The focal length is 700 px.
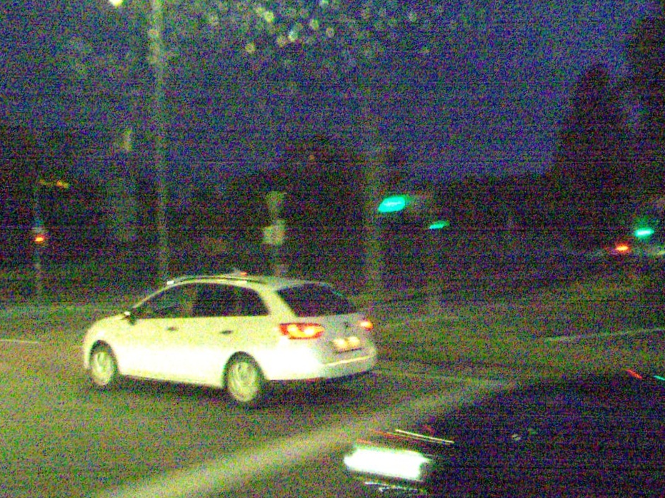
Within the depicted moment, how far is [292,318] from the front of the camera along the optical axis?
758 cm

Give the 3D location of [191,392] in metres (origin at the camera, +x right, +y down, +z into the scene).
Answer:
(-1.74, 1.71, 8.90)

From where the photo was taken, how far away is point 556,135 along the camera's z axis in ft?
113

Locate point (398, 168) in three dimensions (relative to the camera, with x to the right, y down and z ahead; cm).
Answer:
(117, -137, 1234)

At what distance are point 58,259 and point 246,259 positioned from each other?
12218mm

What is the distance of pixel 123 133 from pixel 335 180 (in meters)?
37.2

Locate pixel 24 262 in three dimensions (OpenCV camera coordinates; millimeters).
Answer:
(-19970, 838, 48070)

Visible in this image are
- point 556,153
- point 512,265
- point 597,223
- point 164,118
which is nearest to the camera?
point 164,118

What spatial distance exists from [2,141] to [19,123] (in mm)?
2070

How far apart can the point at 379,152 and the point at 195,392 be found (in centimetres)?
536

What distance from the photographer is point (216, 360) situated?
806 cm

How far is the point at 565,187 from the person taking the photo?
3219 cm

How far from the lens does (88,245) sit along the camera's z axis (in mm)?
50872

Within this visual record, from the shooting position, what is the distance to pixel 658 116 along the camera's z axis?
26.7 m

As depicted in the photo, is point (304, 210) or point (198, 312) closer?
point (198, 312)

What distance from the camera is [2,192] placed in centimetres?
4671

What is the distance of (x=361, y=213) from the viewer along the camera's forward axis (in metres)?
63.0

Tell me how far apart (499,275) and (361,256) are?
18.9 meters

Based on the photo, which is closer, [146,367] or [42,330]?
[146,367]

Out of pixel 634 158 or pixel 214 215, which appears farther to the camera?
pixel 214 215

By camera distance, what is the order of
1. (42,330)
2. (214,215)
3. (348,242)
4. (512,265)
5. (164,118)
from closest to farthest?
(42,330)
(164,118)
(214,215)
(512,265)
(348,242)

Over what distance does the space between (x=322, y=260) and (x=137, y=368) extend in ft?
155

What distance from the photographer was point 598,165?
1235 inches
